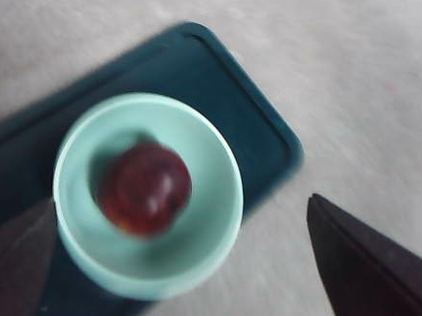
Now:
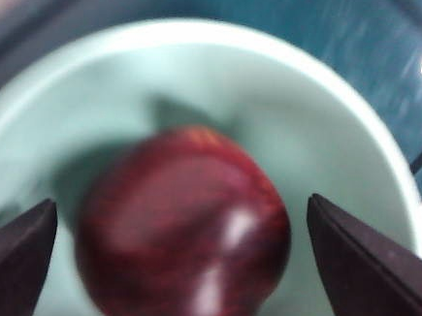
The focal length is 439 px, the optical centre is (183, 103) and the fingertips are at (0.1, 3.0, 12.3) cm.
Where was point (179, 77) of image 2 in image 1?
[153, 120]
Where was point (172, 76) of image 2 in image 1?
[149, 119]
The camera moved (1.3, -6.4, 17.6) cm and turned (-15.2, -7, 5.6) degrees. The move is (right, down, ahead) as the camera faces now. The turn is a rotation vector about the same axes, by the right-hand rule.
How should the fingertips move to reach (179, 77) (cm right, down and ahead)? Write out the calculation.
Same point in image 1: (153, 120)
Lens distortion: small
Corrected for the turn = (153, 120) rotated by (15.2, 7, -5.6) degrees = (203, 2)
Parallax in y = 2 - 77 = -75 px
Pixels from centre = 2 - 103 = -101 px
Depth = (focal length * move down - pixels from centre * move ahead) / parallax = (439 * (-6.4) - (-101) * 17.6) / (-75) = (-2809.6 - (-1777.6)) / (-75) = -1032 / (-75) = 13.8 cm
Right of the camera = (x - centre x) * depth / focal length = (179 - 183) * 13.8 / 439 = -0.1 cm
Down from the camera = (y - centre y) * depth / focal length = (77 - 103) * 13.8 / 439 = -0.8 cm
From the fingertips = (right, down, depth) - fingertips = (-0.1, -0.8, 13.8) - (0.1, 3.0, 12.3) = (-0.2, -3.8, 1.5) cm
Is that point where the fingertips would close? no
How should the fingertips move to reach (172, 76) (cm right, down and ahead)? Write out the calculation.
Same point in image 1: (149, 119)
Lens distortion: small
Corrected for the turn = (149, 119) rotated by (15.2, 7, -5.6) degrees = (199, 2)
Parallax in y = 2 - 76 = -74 px
Pixels from centre = 2 - 103 = -101 px
Depth = (focal length * move down - pixels from centre * move ahead) / parallax = (439 * (-6.4) - (-101) * 17.6) / (-74) = (-2809.6 - (-1777.6)) / (-74) = -1032 / (-74) = 13.9 cm
Right of the camera = (x - centre x) * depth / focal length = (172 - 183) * 13.9 / 439 = -0.3 cm
Down from the camera = (y - centre y) * depth / focal length = (76 - 103) * 13.9 / 439 = -0.9 cm
From the fingertips = (right, down, depth) - fingertips = (-0.3, -0.9, 13.9) - (0.1, 3.0, 12.3) = (-0.4, -3.9, 1.6) cm
Is that point where the fingertips would close? no
